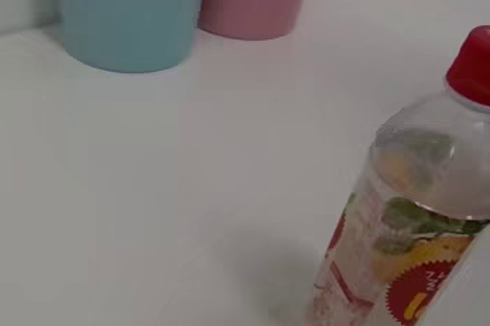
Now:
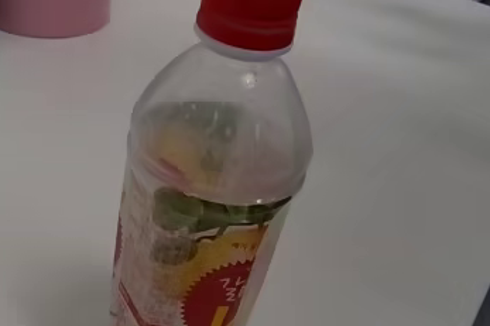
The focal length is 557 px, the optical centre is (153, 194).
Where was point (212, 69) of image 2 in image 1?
[452, 115]
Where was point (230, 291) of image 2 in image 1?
[432, 282]
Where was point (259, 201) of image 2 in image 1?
[470, 217]
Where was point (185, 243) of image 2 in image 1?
[405, 240]
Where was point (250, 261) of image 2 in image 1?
[454, 262]
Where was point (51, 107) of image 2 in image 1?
[250, 105]
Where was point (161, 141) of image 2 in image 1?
[402, 163]
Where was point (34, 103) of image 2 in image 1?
[235, 100]
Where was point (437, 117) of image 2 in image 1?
out of view
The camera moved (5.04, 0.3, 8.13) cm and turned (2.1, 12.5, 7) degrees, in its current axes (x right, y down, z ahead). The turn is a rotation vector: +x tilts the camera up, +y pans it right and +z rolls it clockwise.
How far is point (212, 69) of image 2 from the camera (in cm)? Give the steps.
Same point in image 1: (452, 115)
Lens distortion: small
With the camera's turn undone = (452, 115) rotated by (-2.1, -12.5, -7) degrees = (300, 116)
Shift in x = 300 - 212 = 88 px
Pixels from centre = 300 - 153 = 147 px
Depth = (focal length * move right - pixels from centre * move ahead) / shift = (557 * 5.04 - 147 * 8.13) / 88 = (2807.28 - 1195.11) / 88 = 1612.17 / 88 = 18.3 cm
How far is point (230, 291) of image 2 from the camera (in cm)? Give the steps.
Same point in image 1: (432, 282)
Lens distortion: small
With the camera's turn undone = (432, 282) rotated by (-2.1, -12.5, -7) degrees = (303, 270)
Shift in x = 303 - 230 = 73 px
Pixels from centre = 303 - 153 = 150 px
Depth = (focal length * move right - pixels from centre * move ahead) / shift = (557 * 5.04 - 150 * 8.13) / 73 = (2807.28 - 1219.5) / 73 = 1587.78 / 73 = 21.8 cm
